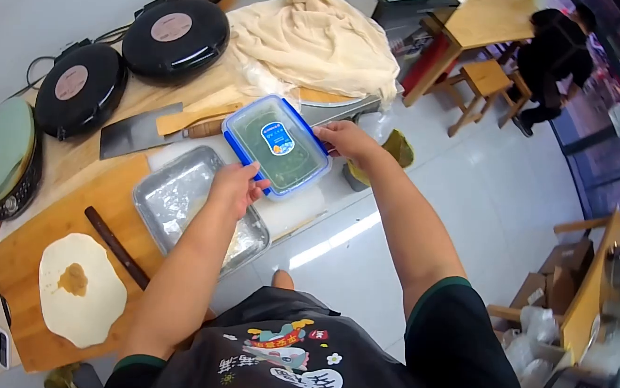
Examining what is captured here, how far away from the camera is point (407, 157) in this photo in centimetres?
132.0

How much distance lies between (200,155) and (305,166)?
224mm

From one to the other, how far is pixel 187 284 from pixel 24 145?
58.8 cm

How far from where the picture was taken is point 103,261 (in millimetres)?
478

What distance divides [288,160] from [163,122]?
0.978 feet

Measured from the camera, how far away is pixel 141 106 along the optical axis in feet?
1.94

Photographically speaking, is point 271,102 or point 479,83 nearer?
point 271,102

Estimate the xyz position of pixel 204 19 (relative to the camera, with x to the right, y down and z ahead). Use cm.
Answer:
(-22.7, -43.8, 58.0)

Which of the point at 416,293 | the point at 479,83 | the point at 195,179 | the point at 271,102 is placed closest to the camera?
the point at 416,293

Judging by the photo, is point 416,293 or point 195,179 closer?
point 416,293

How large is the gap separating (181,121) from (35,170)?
40.5 cm

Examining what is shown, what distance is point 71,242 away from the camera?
0.47 m

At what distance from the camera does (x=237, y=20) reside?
29.15 inches

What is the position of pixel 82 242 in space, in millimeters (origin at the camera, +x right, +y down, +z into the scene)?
(-488, 94, 475)

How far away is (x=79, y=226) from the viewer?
19.28 inches

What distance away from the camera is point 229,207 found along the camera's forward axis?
1.351ft

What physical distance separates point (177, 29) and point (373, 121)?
0.66 meters

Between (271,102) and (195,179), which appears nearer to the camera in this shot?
(195,179)

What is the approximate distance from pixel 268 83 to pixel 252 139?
0.18m

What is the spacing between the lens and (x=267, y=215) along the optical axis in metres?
0.55

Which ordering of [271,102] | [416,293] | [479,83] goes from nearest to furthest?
[416,293] → [271,102] → [479,83]

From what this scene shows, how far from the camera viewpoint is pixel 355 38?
76.4cm

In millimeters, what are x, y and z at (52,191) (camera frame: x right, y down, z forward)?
(-618, -28, 497)
